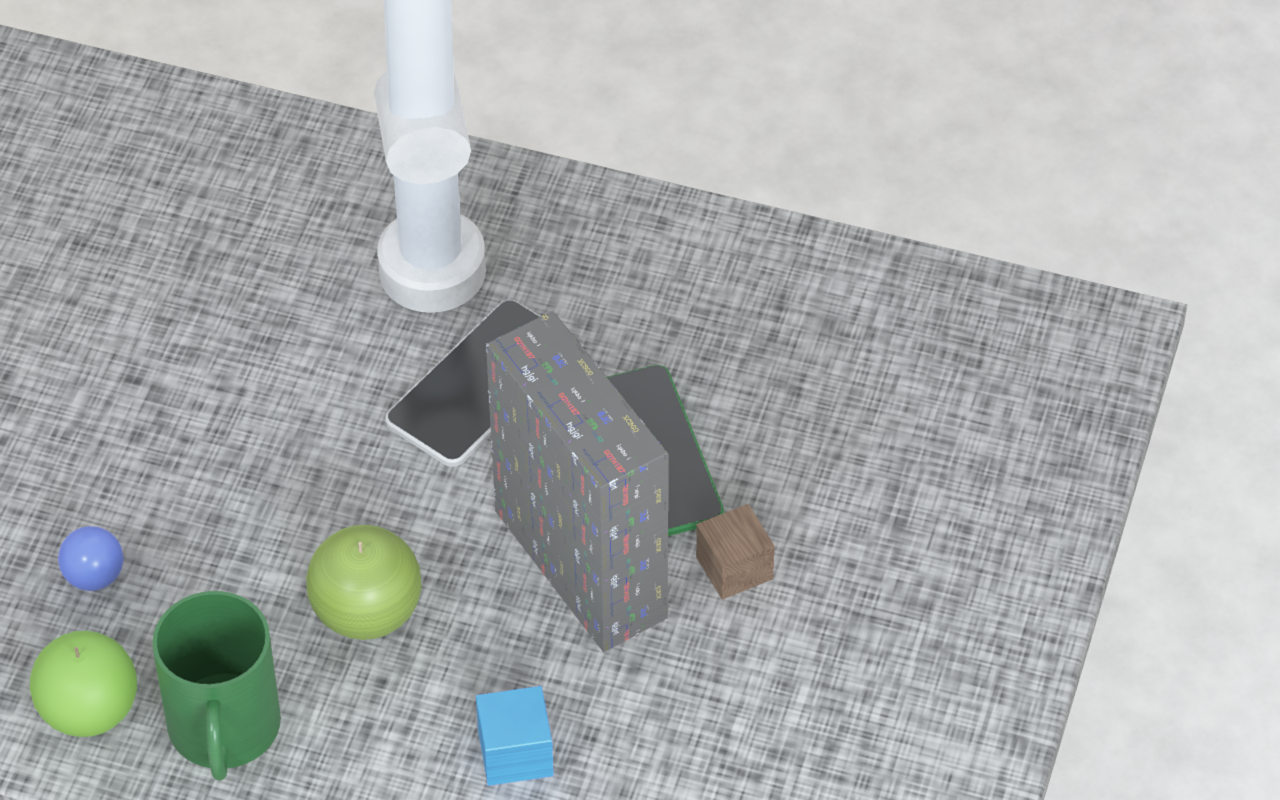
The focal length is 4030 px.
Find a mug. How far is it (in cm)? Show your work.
Pixel: (217, 680)
Opposite edges: (203, 592), (232, 767)
Apparent span = sqrt((232 - 203)**2 + (767 - 592)**2) = 177 px
Physical span ~ 12.9 cm
Depth = focal length * physical span / apparent span = 4030 * 12.9 / 177 = 293.7 cm
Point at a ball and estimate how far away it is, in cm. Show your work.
Pixel: (90, 558)
Opposite edges: (68, 535), (113, 581)
Apparent span = sqrt((113 - 68)**2 + (581 - 535)**2) = 64 px
Physical span ~ 4.6 cm
Depth = focal length * physical span / apparent span = 4030 * 4.6 / 64 = 289.7 cm
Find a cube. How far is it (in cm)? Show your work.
Pixel: (735, 551)
Opposite edges: (720, 515), (750, 587)
Apparent span = sqrt((750 - 720)**2 + (587 - 515)**2) = 78 px
Physical span ~ 5.8 cm
Depth = focal length * physical span / apparent span = 4030 * 5.8 / 78 = 299.7 cm
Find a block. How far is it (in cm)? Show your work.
Pixel: (514, 735)
Opposite edges: (508, 690), (521, 780)
Apparent span = sqrt((521 - 508)**2 + (780 - 690)**2) = 91 px
Physical span ~ 6.5 cm
Depth = focal length * physical span / apparent span = 4030 * 6.5 / 91 = 287.9 cm
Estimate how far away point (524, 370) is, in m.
2.827
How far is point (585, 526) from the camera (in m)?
2.830
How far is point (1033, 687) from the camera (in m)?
2.906
